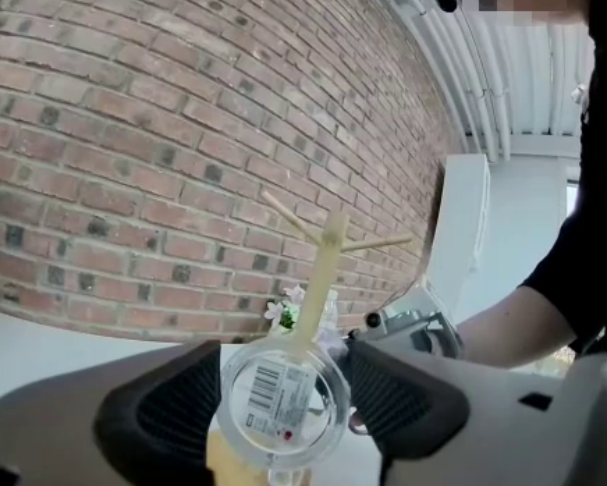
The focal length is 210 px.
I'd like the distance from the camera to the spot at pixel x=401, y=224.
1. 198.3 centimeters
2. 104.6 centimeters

2.

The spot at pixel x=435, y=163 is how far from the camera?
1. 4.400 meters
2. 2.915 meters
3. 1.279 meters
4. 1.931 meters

3.

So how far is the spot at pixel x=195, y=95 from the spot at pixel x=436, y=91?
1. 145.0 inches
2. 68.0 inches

2.

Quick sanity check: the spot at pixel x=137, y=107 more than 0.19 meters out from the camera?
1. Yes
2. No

1.

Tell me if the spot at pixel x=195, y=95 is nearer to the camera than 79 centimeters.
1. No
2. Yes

2.

